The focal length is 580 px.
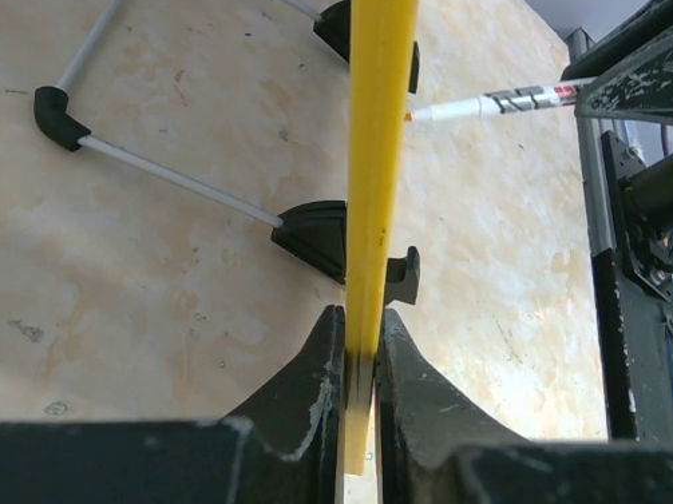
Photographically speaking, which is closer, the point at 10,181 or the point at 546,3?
the point at 10,181

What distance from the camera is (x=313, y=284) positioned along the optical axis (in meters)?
0.259

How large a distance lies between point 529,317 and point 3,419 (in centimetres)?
28.6

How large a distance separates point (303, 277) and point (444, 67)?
0.259 m

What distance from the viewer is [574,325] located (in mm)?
385

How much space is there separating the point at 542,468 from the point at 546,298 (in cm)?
36.7

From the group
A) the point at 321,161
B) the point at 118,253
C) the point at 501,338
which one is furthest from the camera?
the point at 501,338

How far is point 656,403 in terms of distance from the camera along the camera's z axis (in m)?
0.399

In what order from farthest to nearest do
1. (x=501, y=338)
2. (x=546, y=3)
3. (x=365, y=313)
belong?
(x=546, y=3), (x=501, y=338), (x=365, y=313)

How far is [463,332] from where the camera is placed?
0.308 m

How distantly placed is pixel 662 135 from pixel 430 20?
1.357 ft

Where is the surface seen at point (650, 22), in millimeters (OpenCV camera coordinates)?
(128, -94, 228)

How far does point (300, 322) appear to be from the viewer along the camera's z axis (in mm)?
244

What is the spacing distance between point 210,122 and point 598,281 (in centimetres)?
33.8

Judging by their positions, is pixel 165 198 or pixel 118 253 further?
pixel 165 198

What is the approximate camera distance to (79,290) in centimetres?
19.4

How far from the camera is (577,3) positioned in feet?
2.314

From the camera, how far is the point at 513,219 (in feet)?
1.305

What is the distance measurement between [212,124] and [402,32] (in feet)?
0.695

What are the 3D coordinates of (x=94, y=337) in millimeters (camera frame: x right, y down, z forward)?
(-78, 28, 190)

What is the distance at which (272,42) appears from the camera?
0.318 metres

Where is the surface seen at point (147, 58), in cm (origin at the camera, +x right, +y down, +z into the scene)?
(-8.3, -8.6, 25.7)
